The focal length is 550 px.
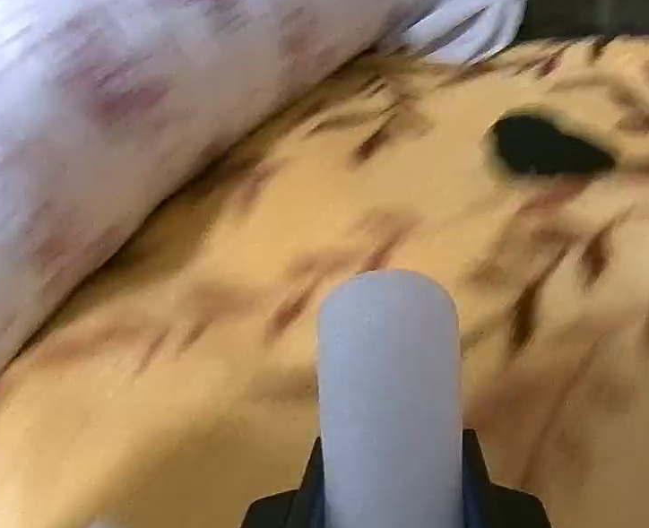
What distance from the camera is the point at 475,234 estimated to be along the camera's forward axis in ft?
1.123

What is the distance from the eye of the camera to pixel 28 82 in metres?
0.314

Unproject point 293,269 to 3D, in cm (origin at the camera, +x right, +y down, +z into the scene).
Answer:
(-2.0, 0.3, 36.4)

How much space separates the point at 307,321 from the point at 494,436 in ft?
0.432

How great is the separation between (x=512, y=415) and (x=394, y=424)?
0.559ft

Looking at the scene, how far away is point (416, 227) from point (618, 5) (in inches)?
20.08

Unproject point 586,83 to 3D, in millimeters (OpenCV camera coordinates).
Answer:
(245, -180, 469)

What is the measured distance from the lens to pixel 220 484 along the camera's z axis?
0.765ft

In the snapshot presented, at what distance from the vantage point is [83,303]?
0.375 m

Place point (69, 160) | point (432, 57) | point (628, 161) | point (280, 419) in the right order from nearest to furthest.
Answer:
point (280, 419), point (69, 160), point (628, 161), point (432, 57)

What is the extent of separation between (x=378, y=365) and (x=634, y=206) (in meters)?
0.305

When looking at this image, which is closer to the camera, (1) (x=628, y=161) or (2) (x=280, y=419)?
(2) (x=280, y=419)

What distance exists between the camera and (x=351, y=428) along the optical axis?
0.326ft

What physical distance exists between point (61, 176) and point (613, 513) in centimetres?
36.3

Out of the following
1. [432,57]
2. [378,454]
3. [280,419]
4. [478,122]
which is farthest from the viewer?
[432,57]

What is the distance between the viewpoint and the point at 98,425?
0.278 m

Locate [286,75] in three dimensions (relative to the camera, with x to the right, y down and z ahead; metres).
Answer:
(-0.037, -0.170, 0.479)

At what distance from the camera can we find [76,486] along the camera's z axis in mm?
244

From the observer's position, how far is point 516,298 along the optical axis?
0.293 m

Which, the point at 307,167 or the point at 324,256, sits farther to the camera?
the point at 307,167

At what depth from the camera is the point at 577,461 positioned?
0.213 m

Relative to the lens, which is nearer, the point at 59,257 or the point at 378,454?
the point at 378,454

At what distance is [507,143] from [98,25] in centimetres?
30.2
